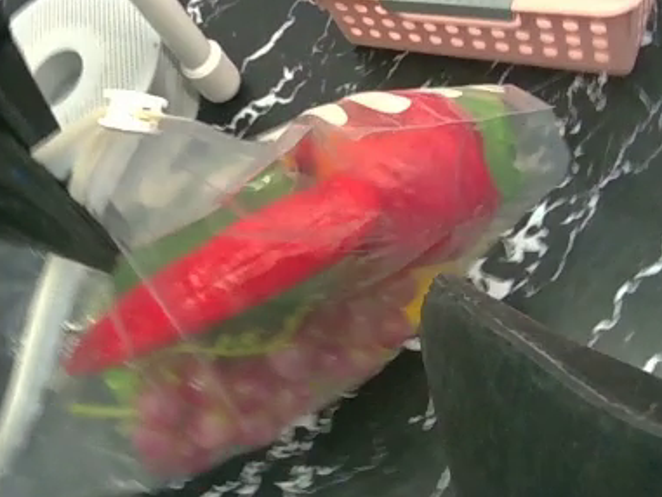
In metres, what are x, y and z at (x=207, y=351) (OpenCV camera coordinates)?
(-0.045, 0.037, 0.273)

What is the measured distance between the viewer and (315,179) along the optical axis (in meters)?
0.264

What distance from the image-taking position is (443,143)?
288mm

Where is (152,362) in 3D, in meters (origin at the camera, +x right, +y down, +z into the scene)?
(-0.065, 0.041, 0.269)

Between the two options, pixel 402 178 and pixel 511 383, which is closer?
pixel 511 383

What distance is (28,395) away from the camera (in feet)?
0.901

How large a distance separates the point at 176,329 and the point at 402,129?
0.359 ft

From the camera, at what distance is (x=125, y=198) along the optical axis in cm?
23.4

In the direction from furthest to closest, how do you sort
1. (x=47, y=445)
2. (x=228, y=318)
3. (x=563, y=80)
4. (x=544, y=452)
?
(x=563, y=80)
(x=47, y=445)
(x=228, y=318)
(x=544, y=452)

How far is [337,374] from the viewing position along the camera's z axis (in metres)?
0.313

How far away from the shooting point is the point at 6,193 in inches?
8.53

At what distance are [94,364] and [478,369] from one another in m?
0.181

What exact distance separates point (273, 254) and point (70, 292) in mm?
72

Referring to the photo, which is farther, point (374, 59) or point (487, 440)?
point (374, 59)

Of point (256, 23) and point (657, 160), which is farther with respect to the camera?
point (256, 23)

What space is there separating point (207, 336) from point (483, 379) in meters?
0.161

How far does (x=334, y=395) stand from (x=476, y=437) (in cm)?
20.1

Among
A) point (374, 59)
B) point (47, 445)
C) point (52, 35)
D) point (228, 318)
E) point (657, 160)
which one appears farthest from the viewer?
point (52, 35)

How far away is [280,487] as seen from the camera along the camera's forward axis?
459mm

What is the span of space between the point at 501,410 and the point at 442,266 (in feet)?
0.661

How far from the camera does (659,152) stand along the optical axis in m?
0.459

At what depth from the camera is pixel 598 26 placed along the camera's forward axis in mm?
433

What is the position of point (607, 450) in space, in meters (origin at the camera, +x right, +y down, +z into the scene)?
(0.028, 0.021, 0.085)
